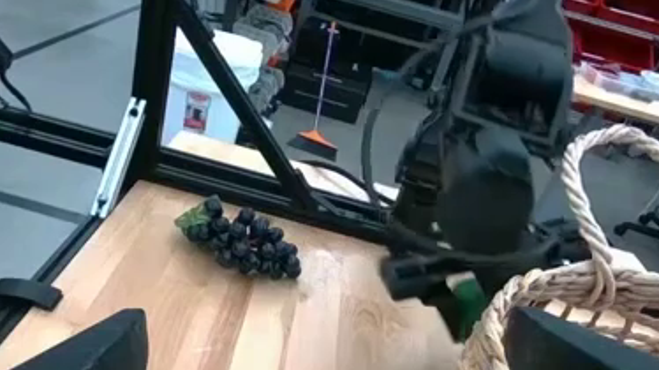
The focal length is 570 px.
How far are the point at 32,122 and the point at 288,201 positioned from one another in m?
0.354

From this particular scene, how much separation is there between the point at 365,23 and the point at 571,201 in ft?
11.644

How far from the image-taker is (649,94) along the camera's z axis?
2.549 meters

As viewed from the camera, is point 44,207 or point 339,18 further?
point 339,18

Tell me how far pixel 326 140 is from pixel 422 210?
249.7cm

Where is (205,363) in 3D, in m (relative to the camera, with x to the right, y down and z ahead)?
(-0.107, 0.153, 0.471)

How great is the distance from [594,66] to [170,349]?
2.761 meters

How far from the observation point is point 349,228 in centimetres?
72.9

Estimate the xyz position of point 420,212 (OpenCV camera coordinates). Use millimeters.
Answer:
(111, 35, 727)

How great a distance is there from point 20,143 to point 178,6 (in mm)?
287

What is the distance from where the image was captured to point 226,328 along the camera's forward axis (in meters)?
0.517

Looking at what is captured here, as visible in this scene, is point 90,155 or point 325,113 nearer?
point 90,155

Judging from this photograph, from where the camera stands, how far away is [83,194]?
2083 mm

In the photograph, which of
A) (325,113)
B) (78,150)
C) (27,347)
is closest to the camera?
(27,347)

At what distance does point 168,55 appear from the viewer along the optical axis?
2.133 ft

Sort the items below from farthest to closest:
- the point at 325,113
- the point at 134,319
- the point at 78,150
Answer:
the point at 325,113
the point at 78,150
the point at 134,319

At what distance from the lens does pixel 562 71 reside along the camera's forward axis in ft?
1.426

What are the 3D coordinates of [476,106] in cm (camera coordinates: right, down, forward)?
(10.7, -5.7, 44.1)

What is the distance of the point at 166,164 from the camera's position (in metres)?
0.739

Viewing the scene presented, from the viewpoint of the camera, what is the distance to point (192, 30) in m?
0.638

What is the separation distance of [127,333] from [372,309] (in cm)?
53.8

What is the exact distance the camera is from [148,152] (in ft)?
2.284

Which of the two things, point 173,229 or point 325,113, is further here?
point 325,113
